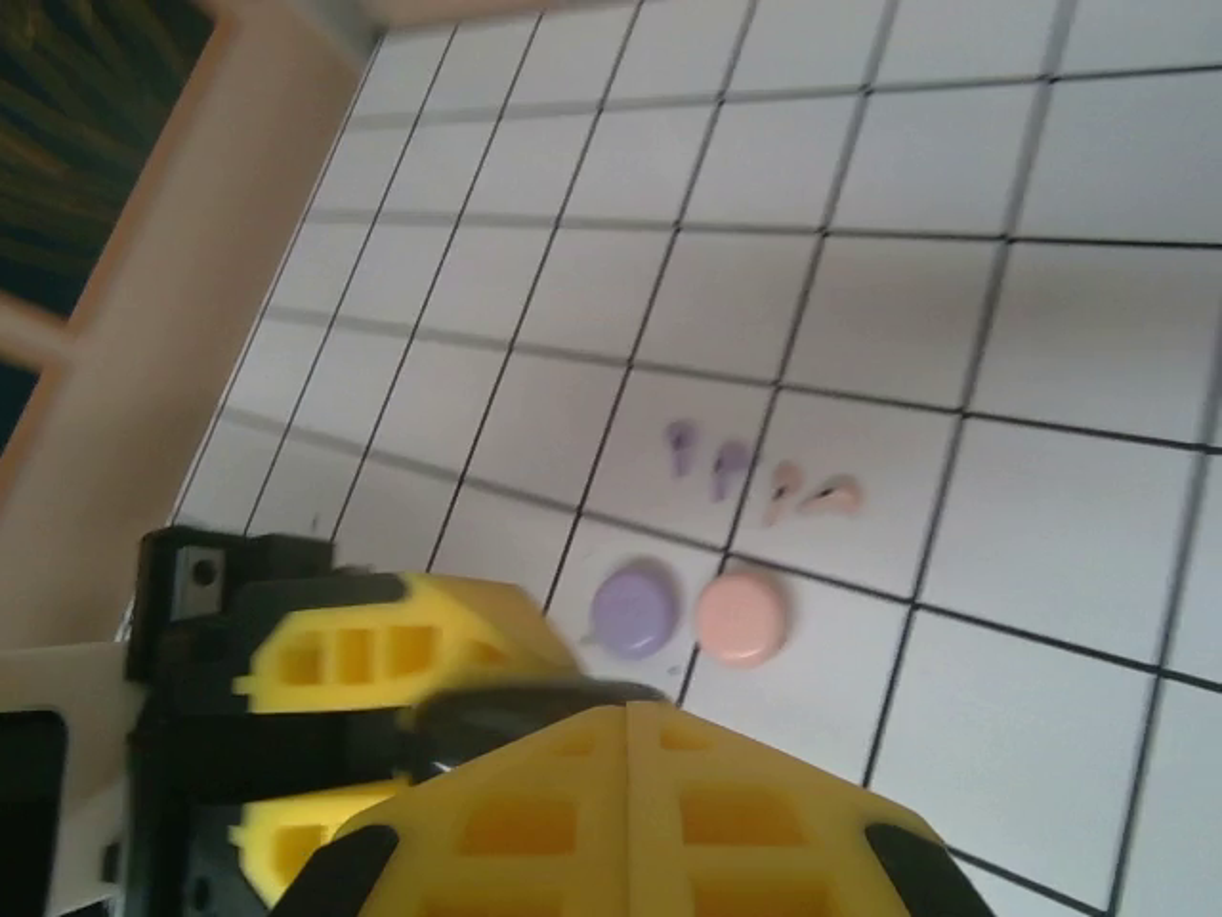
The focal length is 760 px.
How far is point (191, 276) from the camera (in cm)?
69.7
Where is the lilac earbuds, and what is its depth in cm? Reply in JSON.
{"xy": [682, 444], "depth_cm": 44.9}
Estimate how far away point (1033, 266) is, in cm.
38.7
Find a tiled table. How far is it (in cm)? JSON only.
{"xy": [1070, 344], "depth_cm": 36.7}
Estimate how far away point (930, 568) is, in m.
0.366
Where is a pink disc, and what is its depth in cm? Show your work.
Pixel: (739, 618)
Opposite edges: (742, 568), (742, 665)
Size in pixels = 665 - 568 = 97 px
Physical size ≈ 4.9 cm
Distance from the camera = focal length × physical size / size in pixels = 760 × 4.9 / 97 = 38.4 cm
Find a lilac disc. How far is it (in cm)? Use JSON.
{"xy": [632, 606], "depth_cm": 41.2}
